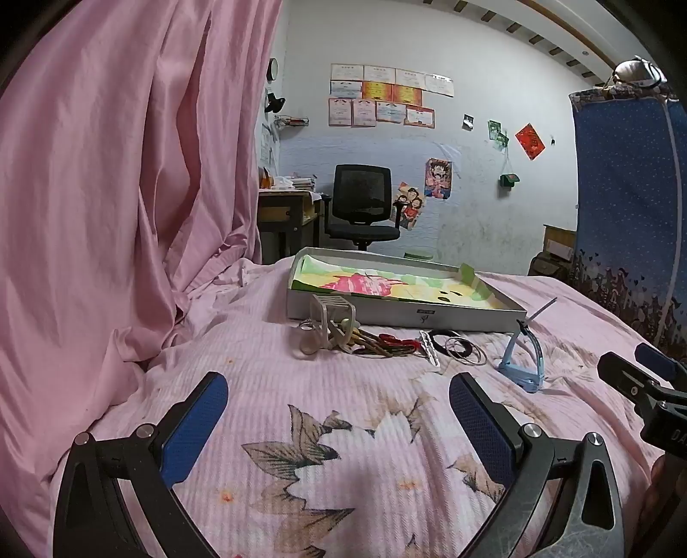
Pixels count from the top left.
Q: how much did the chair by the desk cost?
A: i can't tell what the chair cost from a photo.
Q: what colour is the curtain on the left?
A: the curtain on the left is pink.
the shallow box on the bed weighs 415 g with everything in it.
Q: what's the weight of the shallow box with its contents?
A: 415 g
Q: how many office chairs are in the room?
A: there's one office chair.
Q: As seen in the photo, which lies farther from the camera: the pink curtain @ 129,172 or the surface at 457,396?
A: the pink curtain @ 129,172
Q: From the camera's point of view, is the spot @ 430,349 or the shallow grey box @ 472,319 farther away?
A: the shallow grey box
